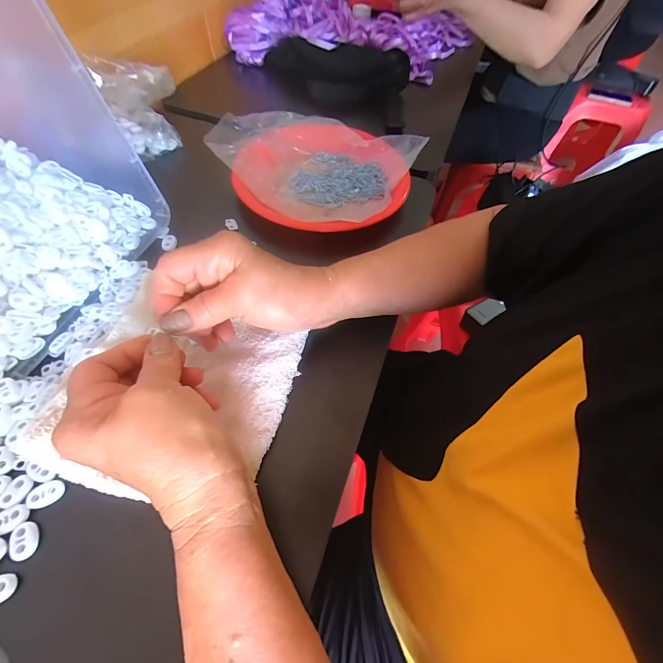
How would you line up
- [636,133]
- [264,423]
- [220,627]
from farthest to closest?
[636,133]
[264,423]
[220,627]

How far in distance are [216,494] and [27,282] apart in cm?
28.5

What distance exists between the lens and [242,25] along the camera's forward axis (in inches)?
23.64

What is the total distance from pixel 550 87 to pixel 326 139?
2.818 feet

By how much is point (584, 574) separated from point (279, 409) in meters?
0.205

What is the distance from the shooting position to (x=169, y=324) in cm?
22.1

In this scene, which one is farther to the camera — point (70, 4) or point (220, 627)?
point (70, 4)

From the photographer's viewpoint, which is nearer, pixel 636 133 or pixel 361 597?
pixel 361 597

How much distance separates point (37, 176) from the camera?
0.328 m

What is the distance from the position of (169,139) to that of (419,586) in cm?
59.5

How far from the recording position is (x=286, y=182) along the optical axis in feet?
1.431

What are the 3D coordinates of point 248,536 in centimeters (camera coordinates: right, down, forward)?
(-4.4, 10.9, 17.1)

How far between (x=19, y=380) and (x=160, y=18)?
778 millimetres

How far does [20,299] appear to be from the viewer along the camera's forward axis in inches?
11.03

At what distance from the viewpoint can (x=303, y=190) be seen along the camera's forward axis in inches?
17.09

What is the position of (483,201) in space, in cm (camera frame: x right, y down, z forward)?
(41.1, -35.0, 86.9)

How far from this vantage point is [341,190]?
43.3 centimetres

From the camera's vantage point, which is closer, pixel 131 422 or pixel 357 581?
pixel 131 422

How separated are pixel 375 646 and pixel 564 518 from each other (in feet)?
1.009

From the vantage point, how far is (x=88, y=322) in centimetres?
30.5

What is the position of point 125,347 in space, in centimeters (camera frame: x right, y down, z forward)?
(-13.5, 1.0, 21.1)

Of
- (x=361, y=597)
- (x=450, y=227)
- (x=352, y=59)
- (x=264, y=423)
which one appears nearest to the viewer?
(x=264, y=423)

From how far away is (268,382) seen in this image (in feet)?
0.884
